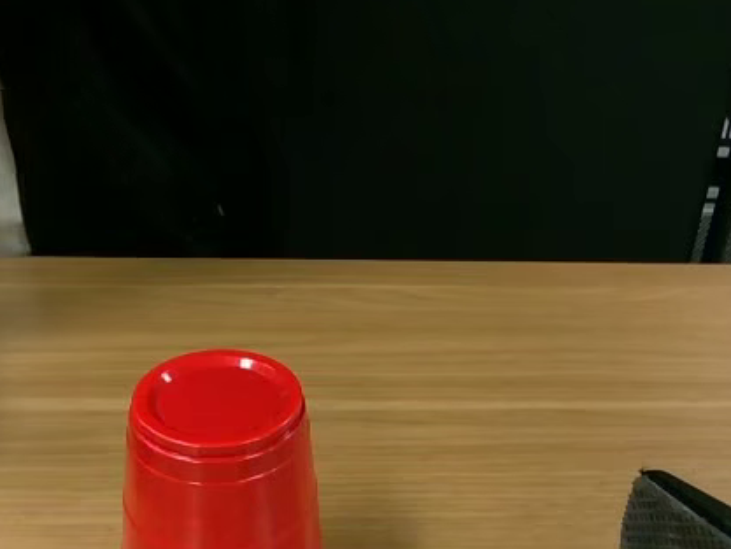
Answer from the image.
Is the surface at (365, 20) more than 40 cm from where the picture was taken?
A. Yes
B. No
A
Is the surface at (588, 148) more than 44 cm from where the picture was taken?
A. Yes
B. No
A
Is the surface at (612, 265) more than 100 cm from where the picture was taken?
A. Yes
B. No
B
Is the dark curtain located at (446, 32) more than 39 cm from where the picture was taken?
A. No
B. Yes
B
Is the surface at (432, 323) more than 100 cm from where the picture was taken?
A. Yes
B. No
B
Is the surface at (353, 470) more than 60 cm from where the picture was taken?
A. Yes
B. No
B
